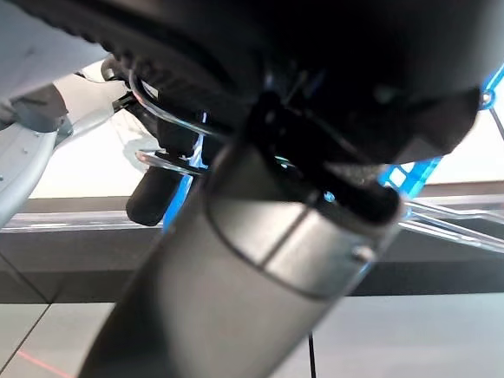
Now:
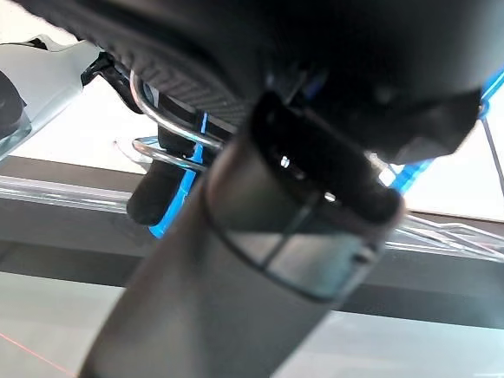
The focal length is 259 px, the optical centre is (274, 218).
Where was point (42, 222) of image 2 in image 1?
[93, 248]
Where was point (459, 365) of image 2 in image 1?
out of view
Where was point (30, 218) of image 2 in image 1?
[84, 246]
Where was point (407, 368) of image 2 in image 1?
[450, 336]
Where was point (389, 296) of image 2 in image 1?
[418, 266]
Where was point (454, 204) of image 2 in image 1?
[462, 167]
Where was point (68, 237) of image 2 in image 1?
[116, 259]
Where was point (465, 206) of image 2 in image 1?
[473, 168]
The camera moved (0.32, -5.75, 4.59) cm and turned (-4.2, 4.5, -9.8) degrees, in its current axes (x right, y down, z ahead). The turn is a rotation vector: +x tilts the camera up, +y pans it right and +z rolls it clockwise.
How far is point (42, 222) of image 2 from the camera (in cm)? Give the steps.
Same point in image 1: (93, 248)
Lens distortion: small
Corrected for the turn = (93, 248) rotated by (4.2, -4.5, 9.8) degrees = (60, 195)
Disparity in y = 195 − 222 = -27 px
Pixels from centre = 195 − 218 = -23 px
Depth = (focal length × move down − pixels from centre × move ahead) / disparity = (259 × (-5.75) − (-23) × 4.59) / (-27) = (-1489.25 − (-105.57)) / (-27) = -1383.68 / (-27) = 51.2 cm
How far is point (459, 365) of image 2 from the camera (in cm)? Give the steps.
Same point in image 1: out of view, so can't triangulate
Depth ≈ 59.2 cm
